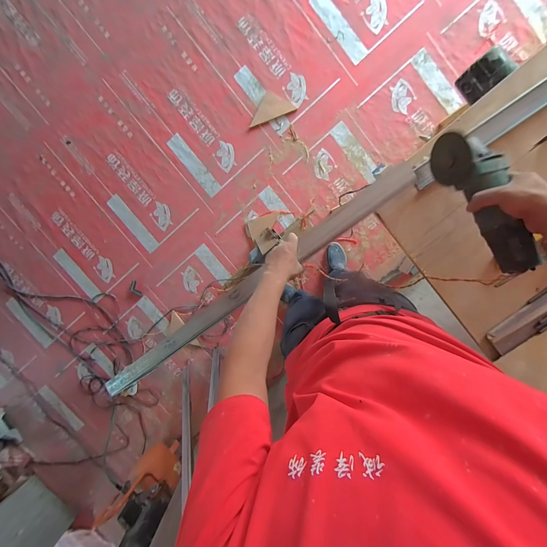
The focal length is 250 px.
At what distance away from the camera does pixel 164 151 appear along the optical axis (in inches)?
57.68

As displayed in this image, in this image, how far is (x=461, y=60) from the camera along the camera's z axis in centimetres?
133.4

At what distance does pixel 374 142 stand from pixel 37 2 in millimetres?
1894

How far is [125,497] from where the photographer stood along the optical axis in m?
1.348

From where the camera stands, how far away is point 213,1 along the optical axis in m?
1.310

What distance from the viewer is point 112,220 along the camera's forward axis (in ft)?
5.037

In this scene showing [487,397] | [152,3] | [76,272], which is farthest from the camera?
[76,272]

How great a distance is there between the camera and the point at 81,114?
4.539ft

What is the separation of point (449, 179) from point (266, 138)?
3.817ft

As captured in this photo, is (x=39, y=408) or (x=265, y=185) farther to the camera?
(x=39, y=408)

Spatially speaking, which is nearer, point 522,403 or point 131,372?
point 522,403

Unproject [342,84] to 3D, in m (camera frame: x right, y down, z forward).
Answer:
(0.370, -1.019, 1.348)

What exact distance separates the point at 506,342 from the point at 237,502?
70.5cm

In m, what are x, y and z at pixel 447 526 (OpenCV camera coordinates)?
(0.108, 0.156, 0.155)

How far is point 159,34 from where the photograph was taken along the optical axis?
1.325 m

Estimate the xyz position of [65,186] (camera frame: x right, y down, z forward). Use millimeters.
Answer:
(-1246, -521, 1503)

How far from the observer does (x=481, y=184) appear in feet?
1.501

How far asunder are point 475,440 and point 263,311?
13.64 inches

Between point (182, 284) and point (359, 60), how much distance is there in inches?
64.08

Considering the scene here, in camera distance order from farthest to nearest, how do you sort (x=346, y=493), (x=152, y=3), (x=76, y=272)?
1. (x=76, y=272)
2. (x=152, y=3)
3. (x=346, y=493)

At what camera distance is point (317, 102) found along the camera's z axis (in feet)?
4.496

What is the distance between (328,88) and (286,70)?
0.825ft

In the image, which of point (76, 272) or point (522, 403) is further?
point (76, 272)
